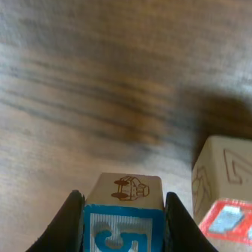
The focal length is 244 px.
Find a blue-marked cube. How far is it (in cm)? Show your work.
Pixel: (125, 216)
Endpoints: (82, 212), (164, 212)
Apparent size = 164 − 82 = 82 px
Actual size ≈ 2.7 cm
Distance = focal length × actual size ÷ apparent size = 244 × 2.7 ÷ 82 = 8.0 cm
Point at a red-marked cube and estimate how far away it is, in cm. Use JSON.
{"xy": [248, 188], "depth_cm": 8.5}
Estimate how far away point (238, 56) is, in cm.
7.8
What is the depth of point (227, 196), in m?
0.08
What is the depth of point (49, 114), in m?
0.11
